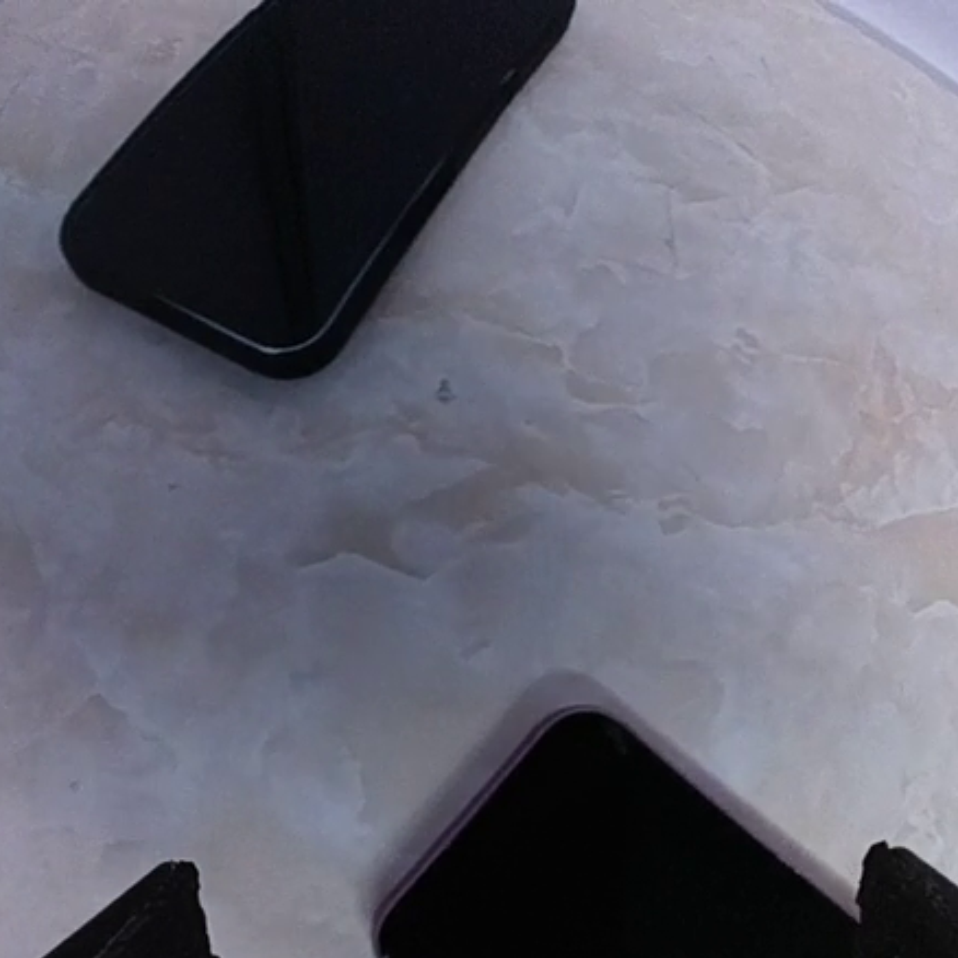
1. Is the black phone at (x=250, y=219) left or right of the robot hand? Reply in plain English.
Left, I think.
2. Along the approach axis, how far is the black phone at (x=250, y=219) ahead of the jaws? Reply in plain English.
The black phone at (x=250, y=219) is 10.8 cm ahead.
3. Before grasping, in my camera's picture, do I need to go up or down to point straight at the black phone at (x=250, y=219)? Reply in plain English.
Move the hand up.
